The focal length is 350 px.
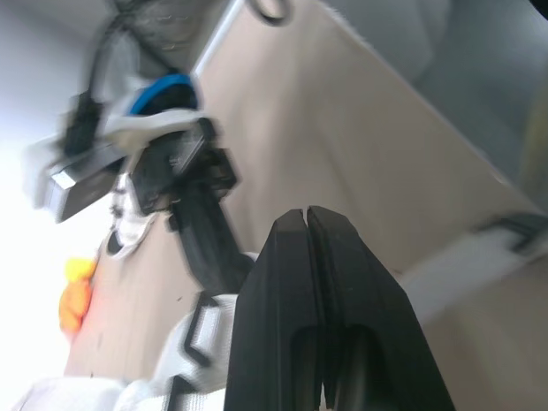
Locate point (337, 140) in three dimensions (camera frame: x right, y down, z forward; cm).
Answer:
(3.9, -4.0, 21.2)

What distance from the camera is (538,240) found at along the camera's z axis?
102 mm

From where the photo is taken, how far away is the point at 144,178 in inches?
8.11

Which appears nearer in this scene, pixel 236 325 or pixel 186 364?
pixel 236 325

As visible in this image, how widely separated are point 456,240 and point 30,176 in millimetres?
188

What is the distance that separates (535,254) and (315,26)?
27.9 cm

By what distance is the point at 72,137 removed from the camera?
163 millimetres

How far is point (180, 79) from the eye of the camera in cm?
22.3

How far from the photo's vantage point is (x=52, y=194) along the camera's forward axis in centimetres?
17.0

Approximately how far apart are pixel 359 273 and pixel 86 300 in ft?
2.499

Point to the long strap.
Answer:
(460,258)

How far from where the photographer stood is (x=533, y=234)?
0.104 m

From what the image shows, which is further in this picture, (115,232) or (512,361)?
(115,232)

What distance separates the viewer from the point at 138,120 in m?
0.196

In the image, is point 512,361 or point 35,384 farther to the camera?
point 35,384

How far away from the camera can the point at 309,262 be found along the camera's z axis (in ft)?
0.224

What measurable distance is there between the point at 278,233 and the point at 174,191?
145 mm

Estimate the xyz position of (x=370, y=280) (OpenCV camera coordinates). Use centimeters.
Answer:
(1.8, 1.4, 6.5)
